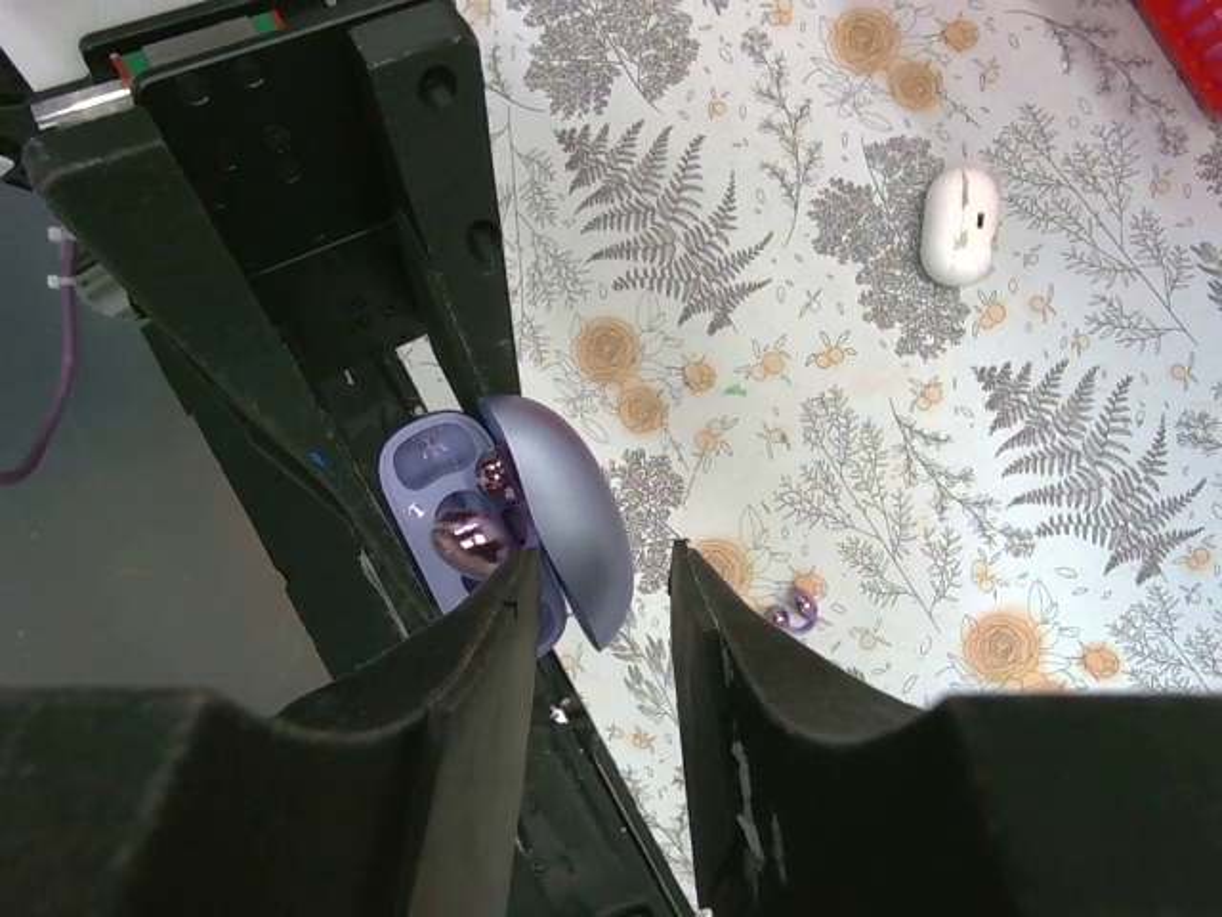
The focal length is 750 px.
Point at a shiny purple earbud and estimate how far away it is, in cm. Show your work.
Location: (472, 543)
Edge pixels: (448, 563), (495, 515)
Size in the image = √((495 − 448)² + (563 − 515)²) = 67 px
Physical size ≈ 1.5 cm
Depth = focal length × physical size ÷ size in the image = 750 × 1.5 ÷ 67 = 16.8 cm
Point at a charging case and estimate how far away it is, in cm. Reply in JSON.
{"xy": [566, 516], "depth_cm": 15.6}
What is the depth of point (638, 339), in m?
0.451
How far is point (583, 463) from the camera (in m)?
0.159
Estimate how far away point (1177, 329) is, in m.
0.428
